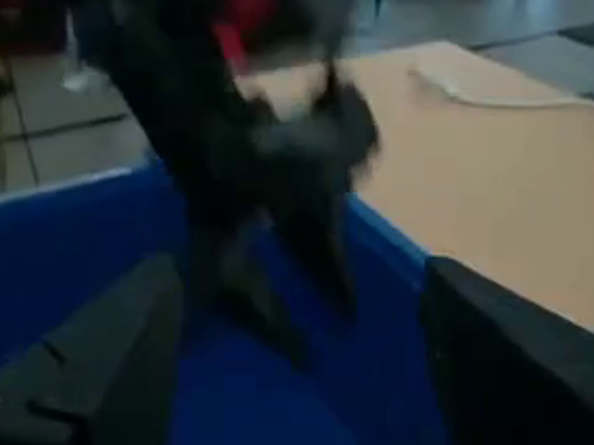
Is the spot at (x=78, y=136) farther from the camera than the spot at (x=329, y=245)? yes
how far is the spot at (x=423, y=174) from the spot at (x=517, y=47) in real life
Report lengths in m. 2.920
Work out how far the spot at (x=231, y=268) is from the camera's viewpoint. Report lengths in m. 0.342
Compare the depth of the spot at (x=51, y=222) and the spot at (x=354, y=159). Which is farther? spot at (x=51, y=222)
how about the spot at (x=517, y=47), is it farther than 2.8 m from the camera yes
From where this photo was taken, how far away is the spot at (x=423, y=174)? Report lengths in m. 0.997
